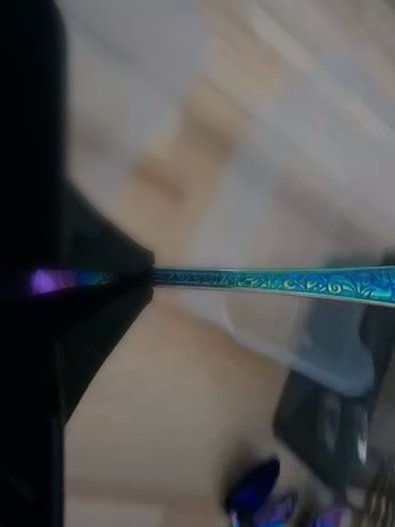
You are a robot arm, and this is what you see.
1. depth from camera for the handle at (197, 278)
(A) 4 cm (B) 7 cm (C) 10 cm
(C) 10 cm
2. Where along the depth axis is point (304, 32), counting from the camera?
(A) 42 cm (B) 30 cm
(B) 30 cm
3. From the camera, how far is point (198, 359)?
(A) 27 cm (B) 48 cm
(A) 27 cm
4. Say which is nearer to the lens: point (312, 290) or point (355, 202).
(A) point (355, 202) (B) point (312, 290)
(B) point (312, 290)
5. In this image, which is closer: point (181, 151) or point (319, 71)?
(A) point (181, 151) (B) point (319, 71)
(A) point (181, 151)
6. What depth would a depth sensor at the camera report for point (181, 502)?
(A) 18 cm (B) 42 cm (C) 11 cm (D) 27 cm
(D) 27 cm
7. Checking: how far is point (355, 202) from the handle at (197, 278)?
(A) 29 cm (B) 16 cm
(A) 29 cm
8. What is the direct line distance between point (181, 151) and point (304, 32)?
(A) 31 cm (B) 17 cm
(B) 17 cm
